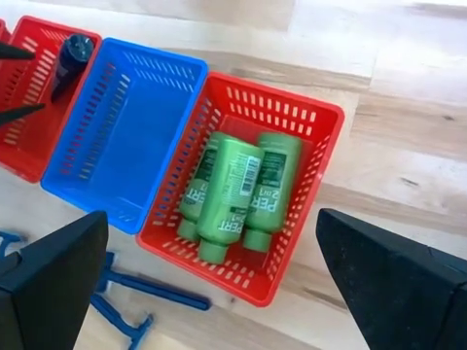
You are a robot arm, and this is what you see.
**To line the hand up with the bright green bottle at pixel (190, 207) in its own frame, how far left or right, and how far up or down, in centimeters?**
Left: 1 cm, down: 7 cm

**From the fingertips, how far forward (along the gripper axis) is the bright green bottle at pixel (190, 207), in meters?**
Approximately 0.15 m

